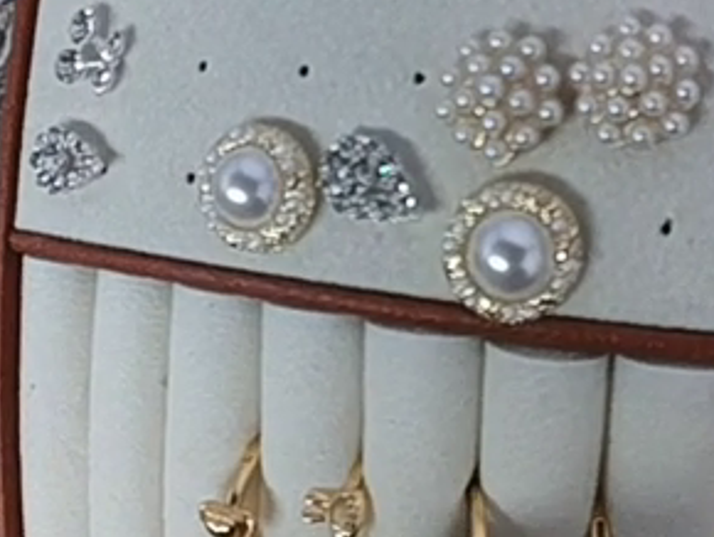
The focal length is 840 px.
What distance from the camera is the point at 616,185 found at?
86mm

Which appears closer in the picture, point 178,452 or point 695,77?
point 695,77

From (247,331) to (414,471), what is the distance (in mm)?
27

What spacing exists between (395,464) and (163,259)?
0.039 metres

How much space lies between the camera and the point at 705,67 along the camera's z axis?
8.1 centimetres

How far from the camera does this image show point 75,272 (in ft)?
0.380

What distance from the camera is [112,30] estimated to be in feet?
0.356

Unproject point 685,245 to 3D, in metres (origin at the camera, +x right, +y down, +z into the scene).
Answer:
(0.034, -0.002, 0.084)

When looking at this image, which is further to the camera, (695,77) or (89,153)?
(89,153)

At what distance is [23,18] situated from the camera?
11.3 cm

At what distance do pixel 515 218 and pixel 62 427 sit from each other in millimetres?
74

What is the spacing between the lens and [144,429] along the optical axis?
114mm

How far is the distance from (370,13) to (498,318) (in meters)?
0.038

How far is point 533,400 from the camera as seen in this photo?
0.092 meters

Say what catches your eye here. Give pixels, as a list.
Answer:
- small gold ring (483, 533)

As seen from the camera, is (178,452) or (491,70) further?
(178,452)

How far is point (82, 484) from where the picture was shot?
4.74 inches

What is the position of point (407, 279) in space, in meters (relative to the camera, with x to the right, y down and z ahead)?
(0.006, 0.001, 0.096)
